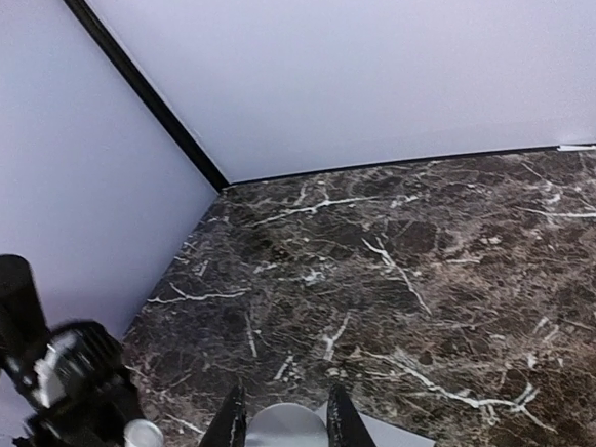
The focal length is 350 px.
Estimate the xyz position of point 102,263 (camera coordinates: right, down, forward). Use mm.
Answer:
(-422, 88, 674)

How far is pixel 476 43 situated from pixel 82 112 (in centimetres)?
75.8

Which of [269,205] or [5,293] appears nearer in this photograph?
[5,293]

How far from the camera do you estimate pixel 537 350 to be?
280mm

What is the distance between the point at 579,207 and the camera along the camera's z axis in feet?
1.142

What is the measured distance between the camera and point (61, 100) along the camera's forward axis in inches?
23.61

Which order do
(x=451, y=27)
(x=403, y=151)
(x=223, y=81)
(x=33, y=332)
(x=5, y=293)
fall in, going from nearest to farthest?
(x=5, y=293)
(x=33, y=332)
(x=451, y=27)
(x=403, y=151)
(x=223, y=81)

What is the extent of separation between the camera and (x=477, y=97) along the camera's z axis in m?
0.465

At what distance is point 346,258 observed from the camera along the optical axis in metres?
0.508

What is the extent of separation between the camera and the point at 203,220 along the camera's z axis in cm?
82.8

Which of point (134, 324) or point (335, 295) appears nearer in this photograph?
point (335, 295)

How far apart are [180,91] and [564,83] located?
29.42 inches

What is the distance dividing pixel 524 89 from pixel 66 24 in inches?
35.89

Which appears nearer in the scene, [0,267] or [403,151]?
[0,267]

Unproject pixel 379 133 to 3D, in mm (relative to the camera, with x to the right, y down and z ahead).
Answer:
(145, -159, 602)

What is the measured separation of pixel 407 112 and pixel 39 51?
75.5 centimetres

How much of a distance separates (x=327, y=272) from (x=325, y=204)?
15.7 cm

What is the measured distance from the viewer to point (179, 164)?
84.3 cm

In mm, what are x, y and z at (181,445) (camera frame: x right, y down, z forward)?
(-159, 308, 402)

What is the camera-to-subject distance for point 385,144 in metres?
0.614

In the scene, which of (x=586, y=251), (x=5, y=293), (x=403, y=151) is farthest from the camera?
(x=403, y=151)

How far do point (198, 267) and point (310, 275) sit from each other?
0.281 m

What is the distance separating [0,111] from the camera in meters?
0.494
